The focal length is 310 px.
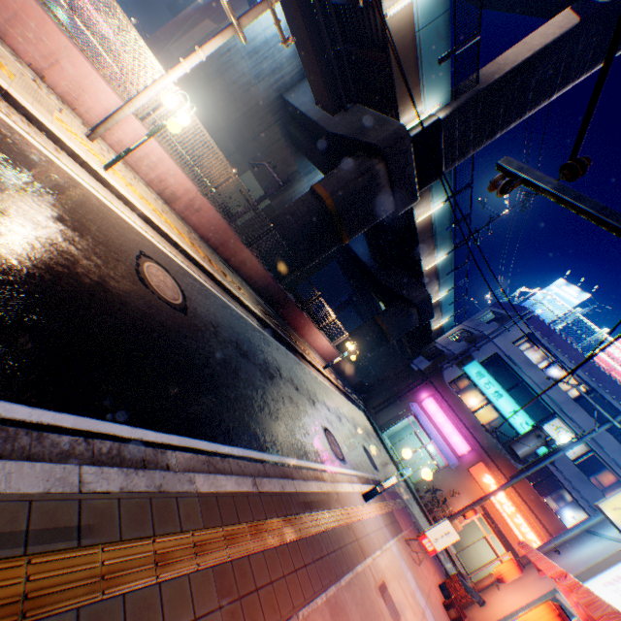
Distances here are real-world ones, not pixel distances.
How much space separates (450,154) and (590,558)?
16.1m

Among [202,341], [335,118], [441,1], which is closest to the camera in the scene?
[202,341]

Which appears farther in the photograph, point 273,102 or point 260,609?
point 273,102

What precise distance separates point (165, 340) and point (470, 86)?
16.4 meters

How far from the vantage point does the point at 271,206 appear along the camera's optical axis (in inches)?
933

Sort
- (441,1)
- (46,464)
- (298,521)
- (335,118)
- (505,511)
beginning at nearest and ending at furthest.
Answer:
1. (46,464)
2. (298,521)
3. (441,1)
4. (335,118)
5. (505,511)

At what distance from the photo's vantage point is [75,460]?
2.75 meters

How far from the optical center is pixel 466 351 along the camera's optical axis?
2589 cm

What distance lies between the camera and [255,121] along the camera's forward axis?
1916 cm

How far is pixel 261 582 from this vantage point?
3582 millimetres

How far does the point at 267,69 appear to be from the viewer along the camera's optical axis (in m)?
17.5

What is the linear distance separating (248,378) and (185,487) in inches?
164

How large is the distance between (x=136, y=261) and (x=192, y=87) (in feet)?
51.3

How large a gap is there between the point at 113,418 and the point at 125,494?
93 centimetres

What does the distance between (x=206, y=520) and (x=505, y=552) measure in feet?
82.0

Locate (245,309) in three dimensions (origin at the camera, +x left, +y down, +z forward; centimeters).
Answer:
(235, -5, 1116)

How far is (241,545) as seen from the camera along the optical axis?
12.0 feet

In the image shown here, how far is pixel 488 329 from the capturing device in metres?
26.0

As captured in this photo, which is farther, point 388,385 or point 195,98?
point 388,385

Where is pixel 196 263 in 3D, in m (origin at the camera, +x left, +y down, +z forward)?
(3.30, -1.36, 8.99)

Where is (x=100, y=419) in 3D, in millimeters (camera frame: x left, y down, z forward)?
(2195, 1141, 3244)

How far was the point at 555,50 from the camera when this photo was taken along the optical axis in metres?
13.4
